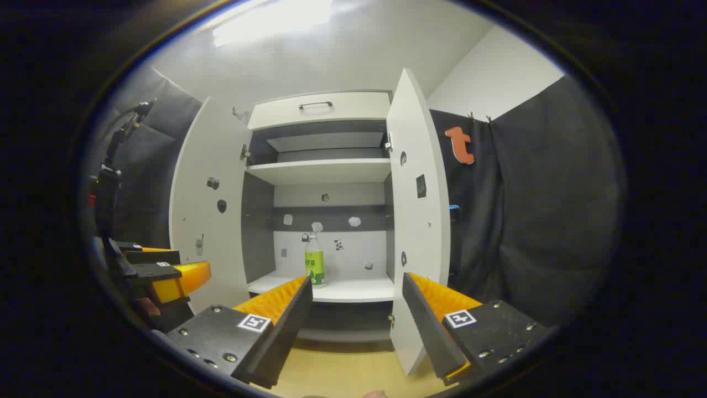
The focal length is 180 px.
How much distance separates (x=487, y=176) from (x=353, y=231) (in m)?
0.879

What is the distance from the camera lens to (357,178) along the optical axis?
706 millimetres

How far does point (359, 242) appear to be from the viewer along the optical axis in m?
0.742

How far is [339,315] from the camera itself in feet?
2.046

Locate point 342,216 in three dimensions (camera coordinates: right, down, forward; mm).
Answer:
(-49, 86, 758)

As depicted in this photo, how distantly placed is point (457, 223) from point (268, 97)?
2323 mm

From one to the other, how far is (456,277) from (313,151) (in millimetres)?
1087

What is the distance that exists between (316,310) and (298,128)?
872 mm

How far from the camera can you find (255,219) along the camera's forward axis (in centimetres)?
58.2

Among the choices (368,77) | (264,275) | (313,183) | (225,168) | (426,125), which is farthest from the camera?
(368,77)

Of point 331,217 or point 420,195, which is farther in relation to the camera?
point 331,217

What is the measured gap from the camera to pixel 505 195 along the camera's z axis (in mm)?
814

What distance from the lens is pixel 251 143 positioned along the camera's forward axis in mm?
518

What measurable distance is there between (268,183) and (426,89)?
2.176 metres

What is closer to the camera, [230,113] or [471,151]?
[230,113]

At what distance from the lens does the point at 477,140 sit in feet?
2.917

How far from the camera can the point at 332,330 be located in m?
0.524

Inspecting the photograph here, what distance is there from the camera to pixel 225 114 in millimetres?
340

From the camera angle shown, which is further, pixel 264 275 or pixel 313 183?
pixel 313 183

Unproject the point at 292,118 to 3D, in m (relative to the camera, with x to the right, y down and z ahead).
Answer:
(-0.202, -0.305, 0.509)

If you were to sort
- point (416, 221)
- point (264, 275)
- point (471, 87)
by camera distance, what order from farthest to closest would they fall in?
point (471, 87)
point (264, 275)
point (416, 221)

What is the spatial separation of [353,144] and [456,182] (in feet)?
1.967

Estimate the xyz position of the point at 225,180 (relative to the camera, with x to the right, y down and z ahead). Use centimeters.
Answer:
(-34.7, -5.9, 39.2)
